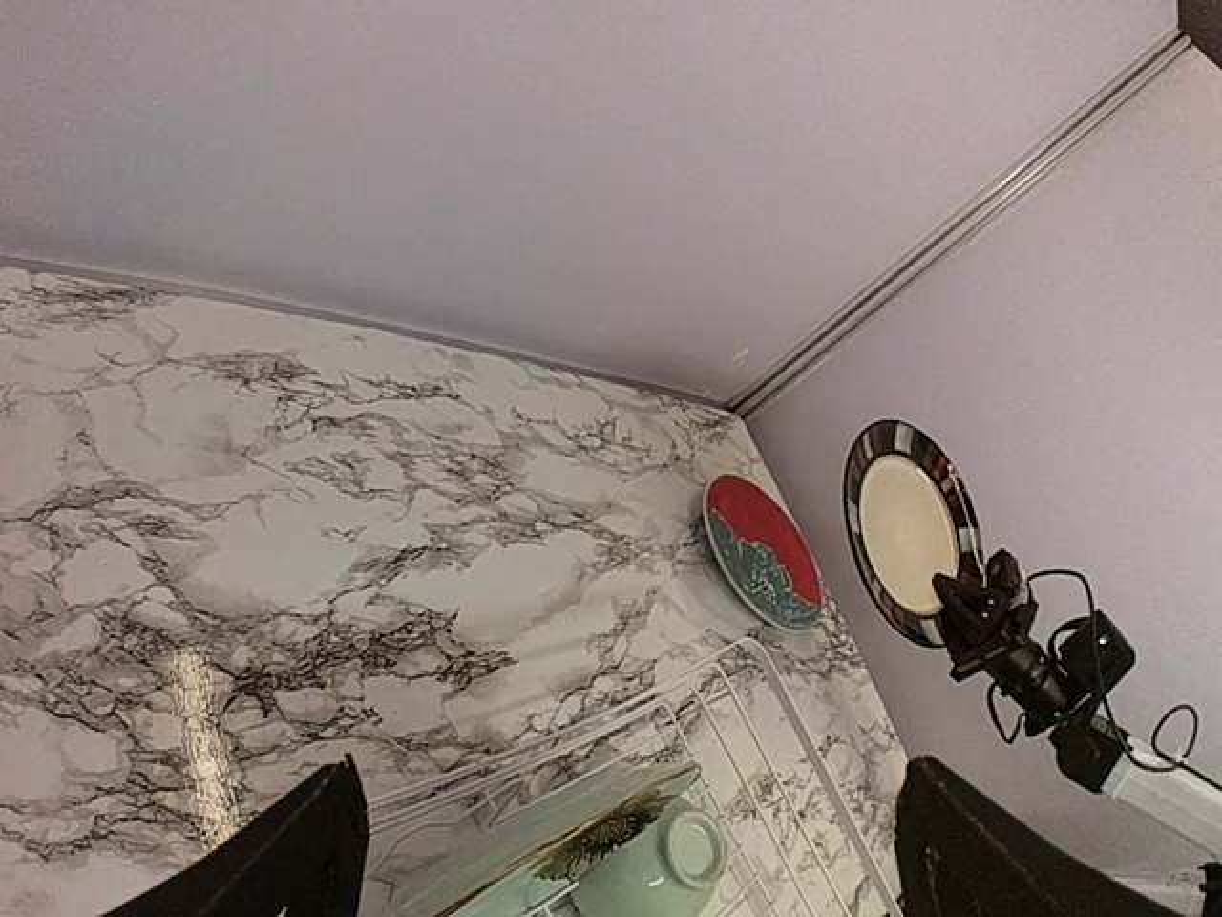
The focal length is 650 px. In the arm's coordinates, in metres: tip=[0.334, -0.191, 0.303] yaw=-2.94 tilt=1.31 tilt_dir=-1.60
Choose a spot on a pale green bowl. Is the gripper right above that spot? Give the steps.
Pale green bowl: at (663, 874)
Where the gripper would land: (259, 885)
Offset right in the picture: about 0.213 m
Offset up in the picture: about 0.041 m
Picture right, in the arm's axes = (cos(yaw), sin(yaw)) = (cos(-2.94), sin(-2.94)) = (-0.980, -0.200)
Picture up, in the arm's axes = (-sin(yaw), cos(yaw)) = (0.200, -0.980)
Move = offset right * picture right + offset up * picture up = 0.213 * (-0.980, -0.200) + 0.041 * (0.200, -0.980) = (-0.201, -0.083) m
Target = tip + move = (0.334, -0.191) + (-0.201, -0.083) = (0.133, -0.274) m
Distance to move = sqrt((-0.201)^2 + (-0.083)^2) = 0.217 m
Lined up (within 0.02 m)? 0.217 >= 0.02, so no
